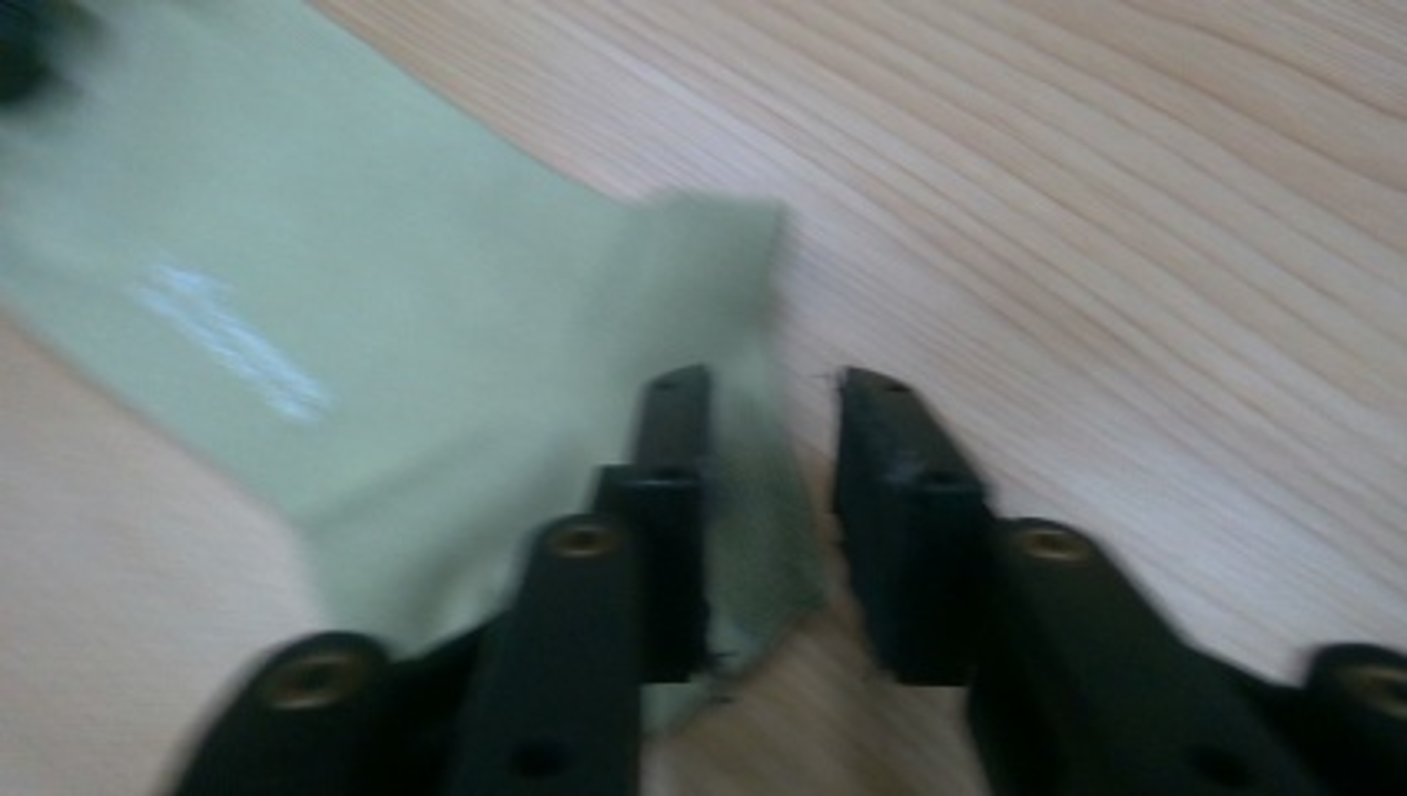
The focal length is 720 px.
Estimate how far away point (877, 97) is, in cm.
14.2
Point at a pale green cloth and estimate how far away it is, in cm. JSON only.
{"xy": [389, 316], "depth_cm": 11.0}
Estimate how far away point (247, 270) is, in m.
0.12
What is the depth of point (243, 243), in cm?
11.9
